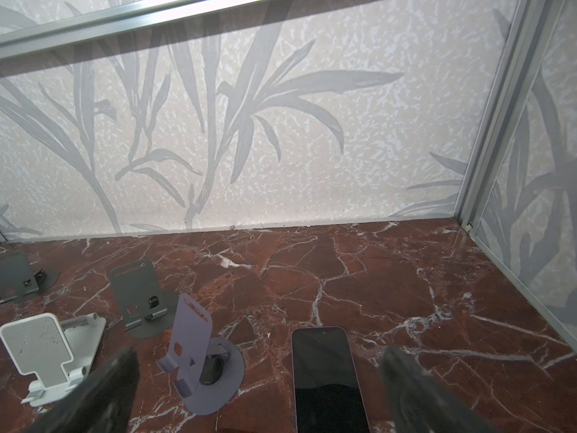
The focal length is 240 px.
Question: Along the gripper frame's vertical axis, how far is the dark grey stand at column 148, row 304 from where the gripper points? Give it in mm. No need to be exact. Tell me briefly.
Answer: It's 172 mm down.

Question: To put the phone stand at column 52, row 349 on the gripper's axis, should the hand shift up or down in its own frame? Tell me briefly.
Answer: It's down.

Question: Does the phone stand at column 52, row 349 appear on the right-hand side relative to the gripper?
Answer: no

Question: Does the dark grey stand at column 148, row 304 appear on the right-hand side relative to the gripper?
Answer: no

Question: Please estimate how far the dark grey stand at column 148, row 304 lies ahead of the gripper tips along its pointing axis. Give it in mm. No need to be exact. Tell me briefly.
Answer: About 198 mm, forward only.

